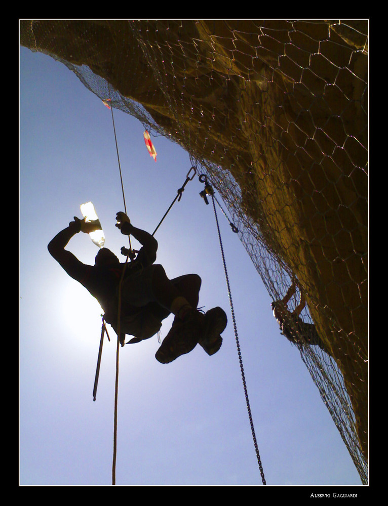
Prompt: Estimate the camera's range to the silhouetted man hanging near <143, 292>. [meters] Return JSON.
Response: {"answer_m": 2.51}

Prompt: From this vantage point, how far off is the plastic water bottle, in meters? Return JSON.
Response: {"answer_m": 3.04}

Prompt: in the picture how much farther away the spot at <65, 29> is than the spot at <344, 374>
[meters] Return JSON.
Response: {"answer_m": 1.72}

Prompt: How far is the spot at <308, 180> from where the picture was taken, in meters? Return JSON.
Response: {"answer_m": 2.66}

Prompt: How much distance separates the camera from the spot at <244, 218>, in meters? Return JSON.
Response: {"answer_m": 3.40}

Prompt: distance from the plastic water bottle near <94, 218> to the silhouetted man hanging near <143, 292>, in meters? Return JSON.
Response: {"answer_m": 0.79}

